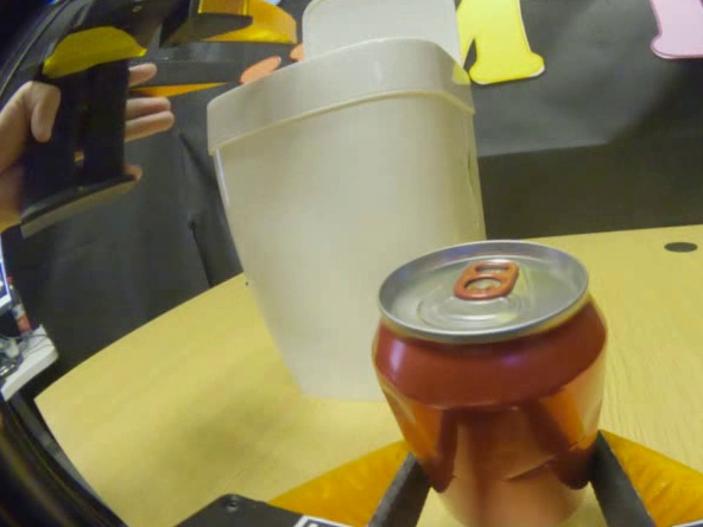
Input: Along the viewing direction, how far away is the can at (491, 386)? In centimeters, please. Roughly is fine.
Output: approx. 7 cm
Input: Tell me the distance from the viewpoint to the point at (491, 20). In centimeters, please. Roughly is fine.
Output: approx. 59 cm
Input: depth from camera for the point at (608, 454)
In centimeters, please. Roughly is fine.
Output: approx. 9 cm
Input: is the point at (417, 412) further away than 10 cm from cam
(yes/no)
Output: no
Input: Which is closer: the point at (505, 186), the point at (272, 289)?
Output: the point at (272, 289)
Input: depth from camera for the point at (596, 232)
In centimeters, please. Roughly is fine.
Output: approx. 60 cm
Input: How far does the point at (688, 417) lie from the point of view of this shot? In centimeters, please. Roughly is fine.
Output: approx. 15 cm
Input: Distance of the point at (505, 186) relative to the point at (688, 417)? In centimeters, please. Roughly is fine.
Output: approx. 60 cm
